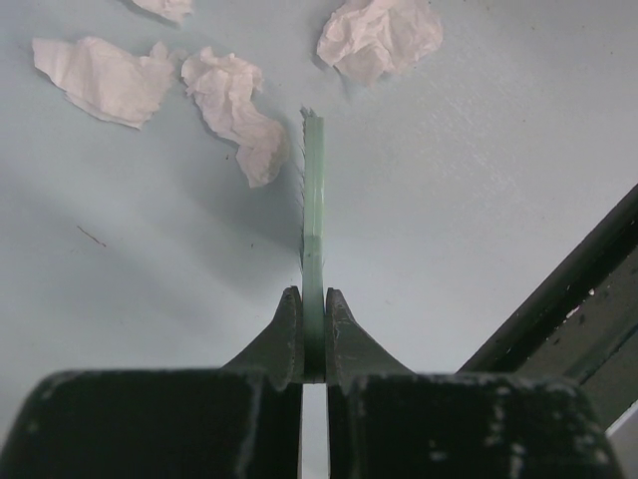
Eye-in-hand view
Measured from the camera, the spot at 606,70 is 316 millimetres away.
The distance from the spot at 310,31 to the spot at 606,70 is 244 millimetres.
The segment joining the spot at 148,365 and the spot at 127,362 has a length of 17 millimetres.
